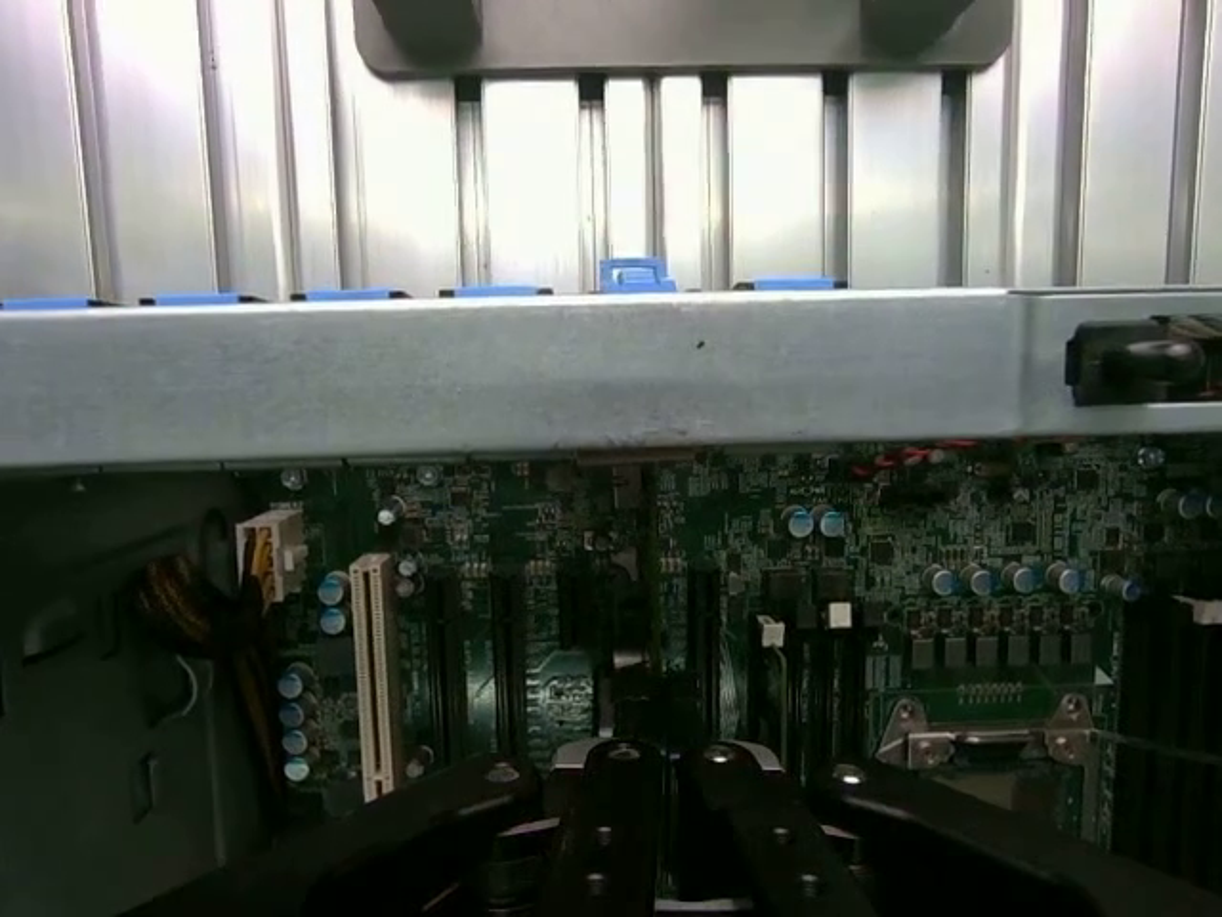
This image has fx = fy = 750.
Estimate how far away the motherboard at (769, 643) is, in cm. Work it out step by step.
Physical span ≈ 27.2 cm
Opposite edges: (280, 648), (1122, 641)
Apparent span = √((1122 - 280)² + (648 - 641)²) = 842 px
Distance = focal length · physical span / apparent span = 750 · 27.2 / 842 = 24.2 cm
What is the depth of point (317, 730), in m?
0.238
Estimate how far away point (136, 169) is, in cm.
23.7
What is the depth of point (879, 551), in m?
0.238
